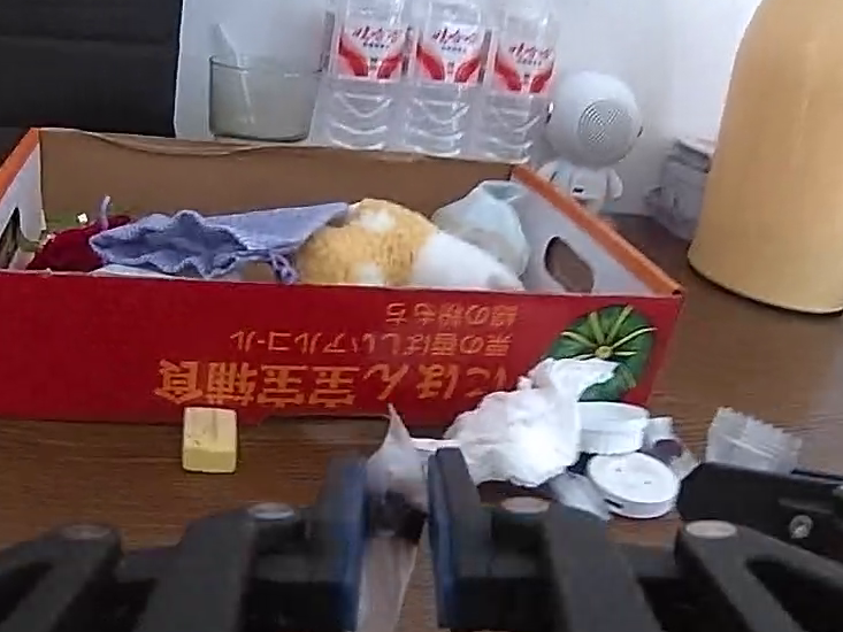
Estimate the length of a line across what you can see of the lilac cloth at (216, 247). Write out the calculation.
True span ≈ 9.8 cm
Edge pixels: (97, 253), (303, 243)
Apparent span = √((303 − 97)² + (253 − 243)²) = 206 px
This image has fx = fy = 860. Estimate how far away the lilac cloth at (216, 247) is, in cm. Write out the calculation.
Depth = focal length × true span / apparent span = 860 × 9.8 / 206 = 40.9 cm
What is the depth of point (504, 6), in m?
0.671
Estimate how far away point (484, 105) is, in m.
0.682
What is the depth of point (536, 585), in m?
0.096
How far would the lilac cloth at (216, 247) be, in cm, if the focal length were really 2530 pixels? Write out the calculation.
Depth = focal length × true span / apparent span = 2530 × 9.8 / 206 = 120.4 cm
